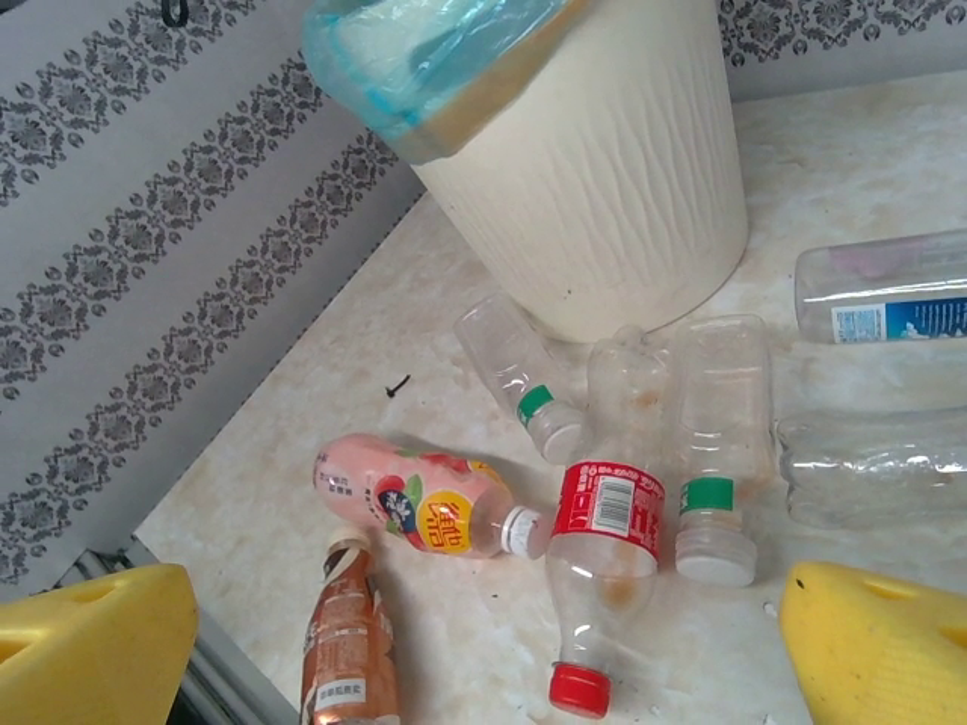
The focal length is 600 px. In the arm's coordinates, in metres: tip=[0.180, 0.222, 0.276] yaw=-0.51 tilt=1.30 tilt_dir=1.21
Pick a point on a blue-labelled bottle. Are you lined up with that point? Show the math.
Blue-labelled bottle: pixel (892, 295)
Going straight down, the gripper lands: below the image
Offset right in the image ≈ 0.156 m
Offset up in the image ≈ 0.239 m
Image right, in the arm's axes = (cos(yaw), sin(yaw)) = (cos(-0.51), sin(-0.51)) = (0.873, -0.488)
Image up, in the arm's axes = (-sin(yaw), cos(yaw)) = (0.488, 0.873)
Move = offset right · image right + offset up · image up = 0.156 · (0.873, -0.488) + 0.239 · (0.488, 0.873) = (0.253, 0.133) m
New position = tip + move = (0.180, 0.222) + (0.253, 0.133) = (0.433, 0.355) m
Distance to move = √(0.253² + 0.133²) = 0.286 m
Lined up (within 0.02 m)? 0.286 ≥ 0.02, so no
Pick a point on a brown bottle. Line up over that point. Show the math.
Brown bottle: pixel (348, 650)
Going straight down, the gripper lands: below the image
Offset right in the image ≈ -0.203 m
Offset up in the image ≈ 0.098 m
Image right, in the arm's axes = (cos(yaw), sin(yaw)) = (cos(-0.51), sin(-0.51)) = (0.873, -0.488)
Image up, in the arm's axes = (-sin(yaw), cos(yaw)) = (0.488, 0.873)
Move = offset right · image right + offset up · image up = -0.203 · (0.873, -0.488) + 0.098 · (0.488, 0.873) = (-0.129, 0.185) m
New position = tip + move = (0.180, 0.222) + (-0.129, 0.185) = (0.051, 0.407) m
Distance to move = √((-0.129)² + 0.185²) = 0.226 m
Lined up before the move (within 0.02 m)? 0.226 ≥ 0.02, so no
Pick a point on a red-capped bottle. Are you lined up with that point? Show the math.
Red-capped bottle: pixel (605, 552)
Going straight down, the gripper lands: below the image
Offset right in the image ≈ -0.039 m
Offset up in the image ≈ 0.121 m
Image right, in the arm's axes = (cos(yaw), sin(yaw)) = (cos(-0.51), sin(-0.51)) = (0.873, -0.488)
Image up, in the arm's axes = (-sin(yaw), cos(yaw)) = (0.488, 0.873)
Move = offset right · image right + offset up · image up = -0.039 · (0.873, -0.488) + 0.121 · (0.488, 0.873) = (0.025, 0.125) m
New position = tip + move = (0.180, 0.222) + (0.025, 0.125) = (0.205, 0.347) m
Distance to move = √(0.025² + 0.125²) = 0.127 m
Lined up (within 0.02 m)? 0.127 ≥ 0.02, so no
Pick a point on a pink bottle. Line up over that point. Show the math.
Pink bottle: pixel (408, 506)
Going straight down, the gripper lands: below the image
Offset right in the image ≈ -0.167 m
Offset up in the image ≈ 0.186 m
Image right, in the arm's axes = (cos(yaw), sin(yaw)) = (cos(-0.51), sin(-0.51)) = (0.873, -0.488)
Image up, in the arm's axes = (-sin(yaw), cos(yaw)) = (0.488, 0.873)
Move = offset right · image right + offset up · image up = -0.167 · (0.873, -0.488) + 0.186 · (0.488, 0.873) = (-0.055, 0.244) m
New position = tip + move = (0.180, 0.222) + (-0.055, 0.244) = (0.125, 0.466) m
Distance to move = √((-0.055)² + 0.244²) = 0.250 m
Lined up before the move (within 0.02 m)? 0.250 ≥ 0.02, so no
